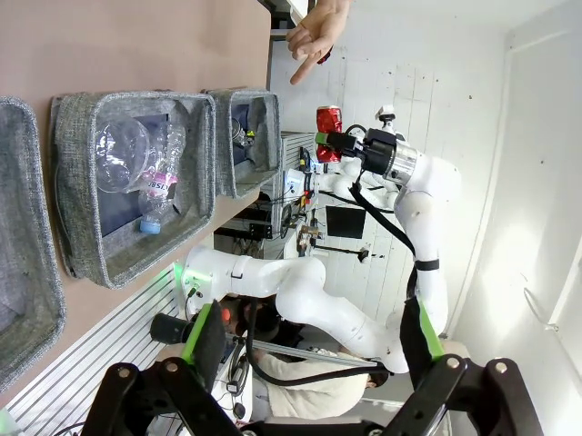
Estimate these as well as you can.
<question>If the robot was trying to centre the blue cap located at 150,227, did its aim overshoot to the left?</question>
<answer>no</answer>
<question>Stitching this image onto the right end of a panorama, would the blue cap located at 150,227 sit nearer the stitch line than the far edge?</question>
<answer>yes</answer>
